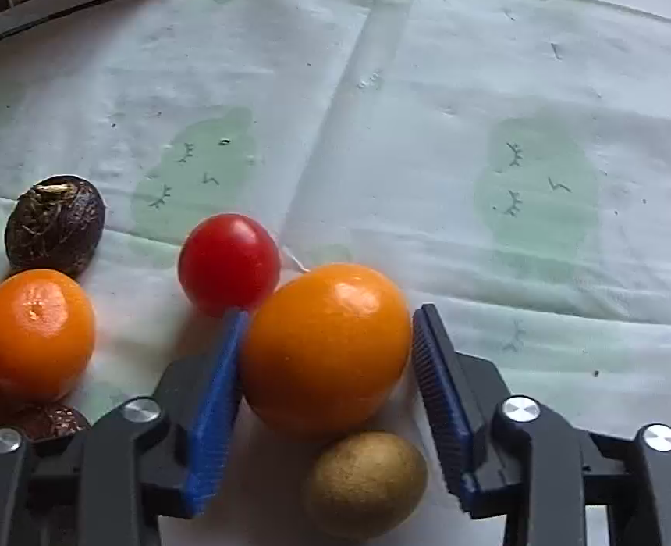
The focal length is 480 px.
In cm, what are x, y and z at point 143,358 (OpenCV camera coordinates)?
(-5.7, 2.7, 13.5)

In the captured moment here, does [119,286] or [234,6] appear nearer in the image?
[119,286]

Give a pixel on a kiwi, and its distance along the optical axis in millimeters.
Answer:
(365, 486), 94 millimeters

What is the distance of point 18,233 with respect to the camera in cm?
13.9

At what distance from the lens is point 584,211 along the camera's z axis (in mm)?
144

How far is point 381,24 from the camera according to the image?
204mm

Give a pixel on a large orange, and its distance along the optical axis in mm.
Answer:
(328, 349), 97 mm

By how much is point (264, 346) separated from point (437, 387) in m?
0.04

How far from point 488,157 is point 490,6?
10.6 centimetres

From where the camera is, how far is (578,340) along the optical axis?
4.85 inches

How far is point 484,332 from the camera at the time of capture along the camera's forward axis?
12.9 cm

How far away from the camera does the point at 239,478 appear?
11.7 centimetres

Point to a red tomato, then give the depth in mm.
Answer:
(228,263), 125 mm

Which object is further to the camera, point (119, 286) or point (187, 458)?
point (119, 286)

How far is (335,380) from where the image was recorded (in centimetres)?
9.7

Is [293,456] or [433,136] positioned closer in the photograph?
[293,456]

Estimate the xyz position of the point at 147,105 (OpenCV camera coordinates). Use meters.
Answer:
(-0.085, -0.073, 0.193)

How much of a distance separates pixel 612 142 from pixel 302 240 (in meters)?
0.12

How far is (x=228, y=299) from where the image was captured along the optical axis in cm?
12.7

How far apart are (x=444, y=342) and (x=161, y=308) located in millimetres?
88
